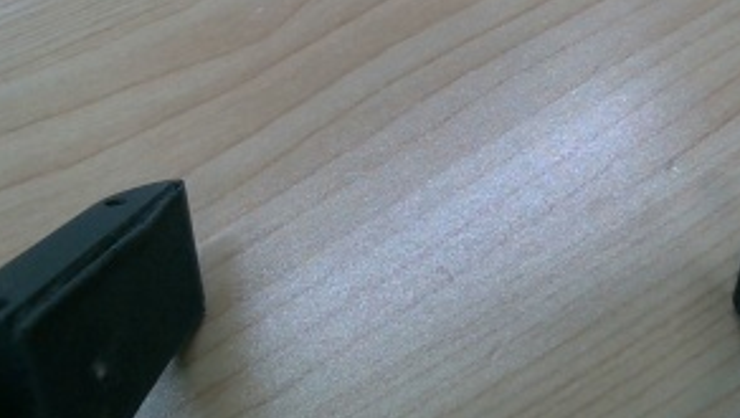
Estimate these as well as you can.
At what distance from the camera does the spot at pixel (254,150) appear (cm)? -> 11.6 cm
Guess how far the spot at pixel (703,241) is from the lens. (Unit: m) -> 0.102 m
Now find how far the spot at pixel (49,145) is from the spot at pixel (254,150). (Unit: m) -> 0.041 m
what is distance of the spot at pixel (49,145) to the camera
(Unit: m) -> 0.119 m
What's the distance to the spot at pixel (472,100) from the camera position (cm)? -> 11.6 cm
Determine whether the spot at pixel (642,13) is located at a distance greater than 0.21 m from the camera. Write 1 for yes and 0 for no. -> 0
